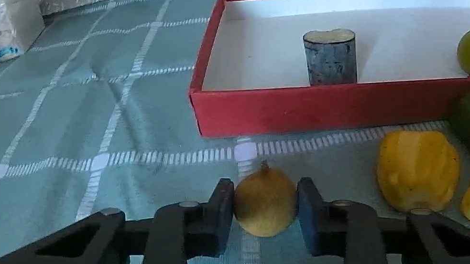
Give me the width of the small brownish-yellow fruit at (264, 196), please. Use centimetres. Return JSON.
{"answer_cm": 2.8}
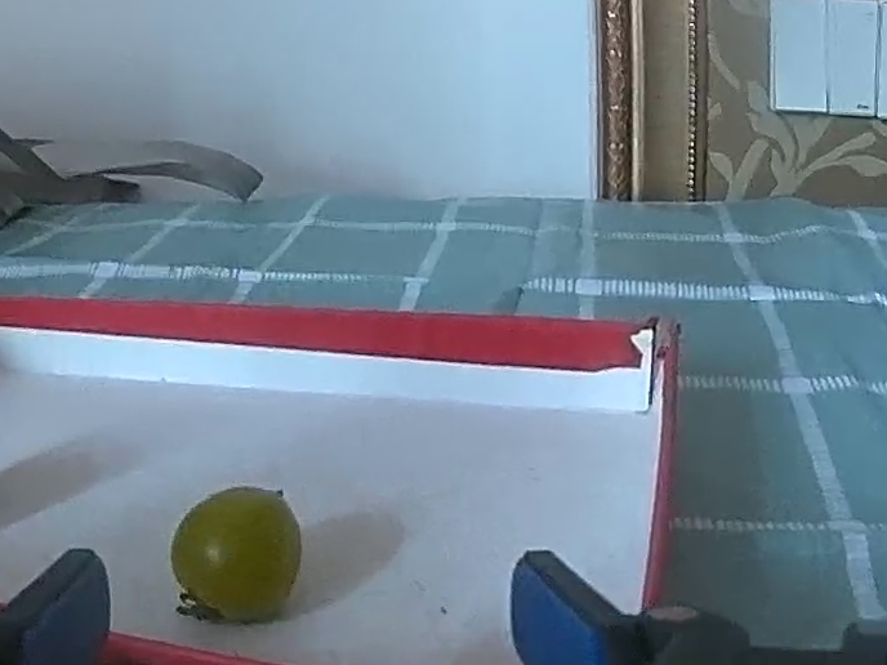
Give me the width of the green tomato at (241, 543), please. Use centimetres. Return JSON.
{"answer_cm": 3.5}
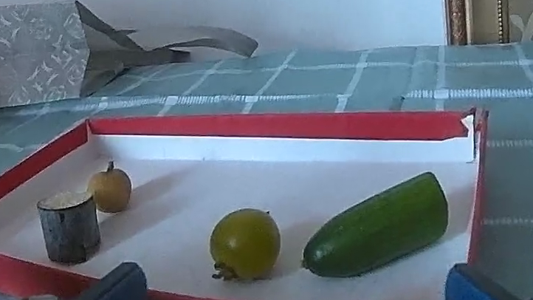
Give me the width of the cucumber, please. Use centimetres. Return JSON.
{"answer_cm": 3.3}
